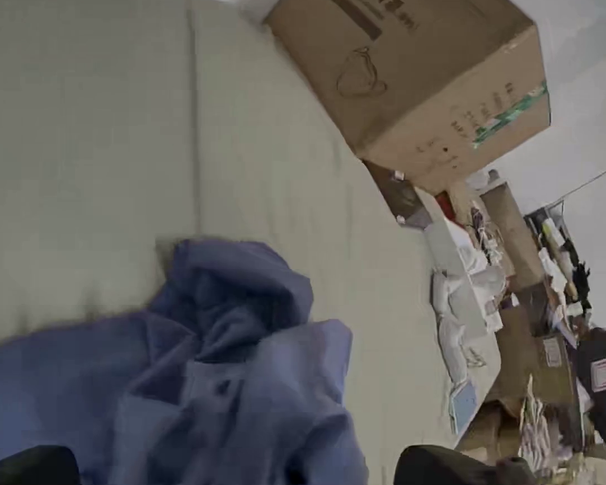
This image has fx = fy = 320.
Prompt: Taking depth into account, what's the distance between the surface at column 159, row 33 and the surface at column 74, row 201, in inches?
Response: About 15.9 in.

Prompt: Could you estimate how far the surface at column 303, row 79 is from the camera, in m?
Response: 0.740 m.

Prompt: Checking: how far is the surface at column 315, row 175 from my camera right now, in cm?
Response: The camera is 50.4 cm from the surface at column 315, row 175.

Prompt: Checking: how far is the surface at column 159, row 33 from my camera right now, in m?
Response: About 0.445 m from the camera.

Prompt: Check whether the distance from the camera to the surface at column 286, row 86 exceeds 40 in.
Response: no

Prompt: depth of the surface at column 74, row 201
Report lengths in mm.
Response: About 217 mm.

